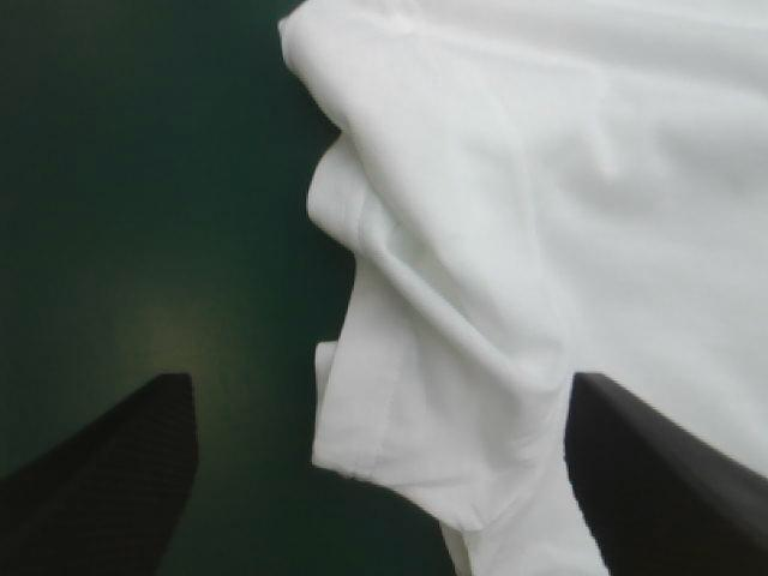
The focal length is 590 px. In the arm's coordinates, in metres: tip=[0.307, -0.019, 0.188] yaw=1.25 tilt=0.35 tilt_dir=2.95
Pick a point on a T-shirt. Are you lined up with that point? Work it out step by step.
T-shirt: pixel (540, 183)
Where the gripper would land: (396, 337)
Gap right in the image ≈ 0.055 m
Gap up in the image ≈ 0.055 m
Image right, in the arm's axes = (cos(yaw), sin(yaw)) = (cos(1.25), sin(1.25)) = (0.315, 0.949)
Image up, in the arm's axes = (-sin(yaw), cos(yaw)) = (-0.949, 0.315)
Move = gap right · image right + gap up · image up = 0.055 · (0.315, 0.949) + 0.055 · (-0.949, 0.315) = (-0.035, 0.070) m
New position = tip + move = (0.307, -0.019) + (-0.035, 0.070) = (0.272, 0.051) m
Length of the move = √((-0.035)² + 0.070²) = 0.078 m
Lined up (within 0.02 m)? 0.078 ≥ 0.02, so no
